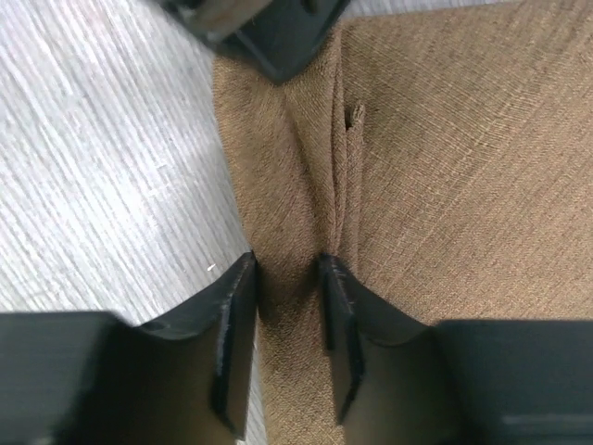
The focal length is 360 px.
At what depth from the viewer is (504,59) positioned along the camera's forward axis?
0.500ft

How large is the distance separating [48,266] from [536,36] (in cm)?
22.1

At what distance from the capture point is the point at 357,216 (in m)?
0.15

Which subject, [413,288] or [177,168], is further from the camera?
[413,288]

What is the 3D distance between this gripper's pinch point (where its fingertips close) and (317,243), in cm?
1.5

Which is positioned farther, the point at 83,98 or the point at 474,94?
the point at 474,94

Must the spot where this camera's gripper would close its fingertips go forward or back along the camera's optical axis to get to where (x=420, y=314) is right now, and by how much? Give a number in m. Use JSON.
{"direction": "forward", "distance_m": 0.020}

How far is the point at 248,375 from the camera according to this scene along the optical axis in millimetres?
125

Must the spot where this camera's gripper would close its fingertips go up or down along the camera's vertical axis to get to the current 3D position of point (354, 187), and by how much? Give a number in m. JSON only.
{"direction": "up", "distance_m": 0.032}

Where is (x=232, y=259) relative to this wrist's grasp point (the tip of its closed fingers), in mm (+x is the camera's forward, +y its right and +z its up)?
(2, -25, 3)

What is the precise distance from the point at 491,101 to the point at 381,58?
2.07 inches

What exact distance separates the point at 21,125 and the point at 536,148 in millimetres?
211

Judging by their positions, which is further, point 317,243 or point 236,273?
point 317,243

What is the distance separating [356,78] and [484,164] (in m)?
0.07

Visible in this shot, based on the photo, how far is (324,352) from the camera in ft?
0.49

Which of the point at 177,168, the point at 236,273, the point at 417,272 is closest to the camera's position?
the point at 236,273

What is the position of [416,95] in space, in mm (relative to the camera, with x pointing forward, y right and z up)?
(148, 49, 52)

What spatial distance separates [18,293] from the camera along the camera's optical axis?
14.0 centimetres

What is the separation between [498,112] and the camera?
0.16m

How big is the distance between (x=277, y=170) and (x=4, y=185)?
10.1cm

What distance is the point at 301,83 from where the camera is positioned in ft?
0.44

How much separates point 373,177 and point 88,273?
122mm

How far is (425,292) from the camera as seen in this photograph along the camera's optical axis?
168mm

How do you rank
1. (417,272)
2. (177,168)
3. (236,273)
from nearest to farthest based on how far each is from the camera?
(236,273)
(177,168)
(417,272)

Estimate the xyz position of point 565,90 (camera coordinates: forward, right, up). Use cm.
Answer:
(16.0, 11.9, 5.9)

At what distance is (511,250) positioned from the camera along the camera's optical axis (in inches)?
6.75

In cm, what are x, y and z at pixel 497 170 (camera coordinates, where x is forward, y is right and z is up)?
(16.1, 8.9, 2.3)
